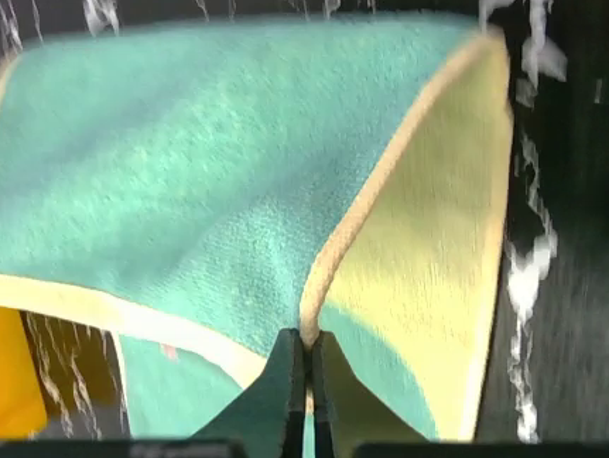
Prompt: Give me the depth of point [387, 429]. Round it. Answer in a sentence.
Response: The camera is separated from point [387, 429] by 8 cm.

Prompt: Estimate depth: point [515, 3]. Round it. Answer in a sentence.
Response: The distance between the lens and point [515, 3] is 17 cm.

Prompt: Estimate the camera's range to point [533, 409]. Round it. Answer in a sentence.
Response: Seen from the camera, point [533, 409] lies at a depth of 20 cm.

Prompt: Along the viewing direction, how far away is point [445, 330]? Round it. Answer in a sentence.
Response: Point [445, 330] sits 20 cm from the camera.

